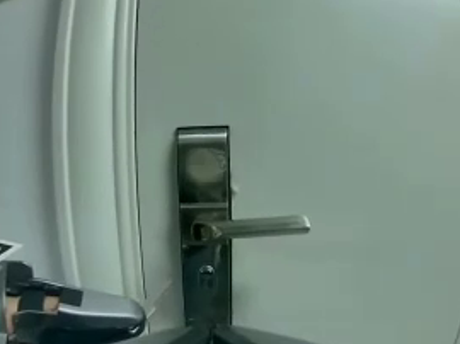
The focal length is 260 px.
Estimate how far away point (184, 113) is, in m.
0.33
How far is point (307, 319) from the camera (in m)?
0.35
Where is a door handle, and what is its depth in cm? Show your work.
Location: (207, 227)
Edges: (179, 227), (308, 222)
Size in pixels = sqrt((308 - 179)^2 + (227 - 222)^2) = 129 px
Real size: about 16.4 cm
Depth = focal length * real size / size in pixels = 260 * 16.4 / 129 = 33.1 cm
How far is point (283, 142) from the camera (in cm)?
32.9
